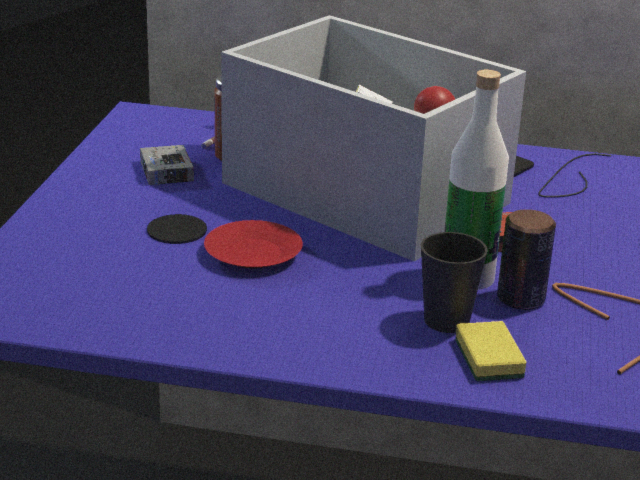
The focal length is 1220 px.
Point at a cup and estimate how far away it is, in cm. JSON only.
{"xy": [450, 278], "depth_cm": 152.7}
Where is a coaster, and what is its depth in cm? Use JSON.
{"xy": [176, 229], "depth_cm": 179.6}
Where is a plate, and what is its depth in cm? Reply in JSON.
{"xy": [253, 243], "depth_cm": 176.5}
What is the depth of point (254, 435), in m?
2.798
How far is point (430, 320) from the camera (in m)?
1.579
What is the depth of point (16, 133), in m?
4.291
